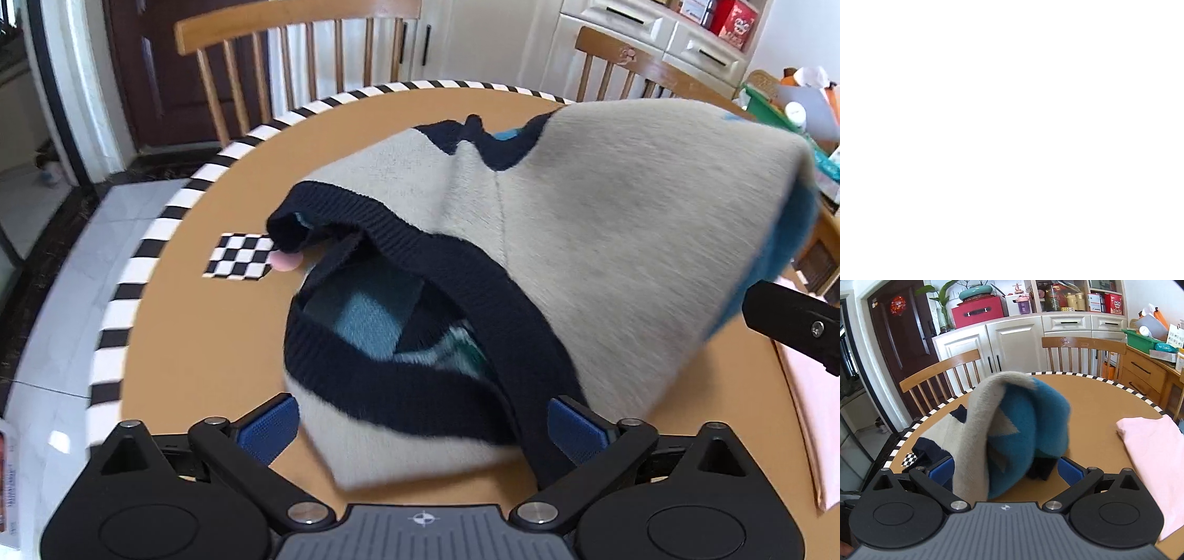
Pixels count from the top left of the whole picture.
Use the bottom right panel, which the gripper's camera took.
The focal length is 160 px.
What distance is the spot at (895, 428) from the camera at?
Its depth is about 1820 millimetres.
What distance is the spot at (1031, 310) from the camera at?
Its depth is about 1020 millimetres.
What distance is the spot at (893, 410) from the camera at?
Its depth is about 1725 millimetres.
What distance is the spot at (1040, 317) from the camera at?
Its depth is about 1008 millimetres.
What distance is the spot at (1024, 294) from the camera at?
Its depth is about 929 millimetres.
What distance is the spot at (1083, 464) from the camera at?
Its depth is about 286 millimetres.
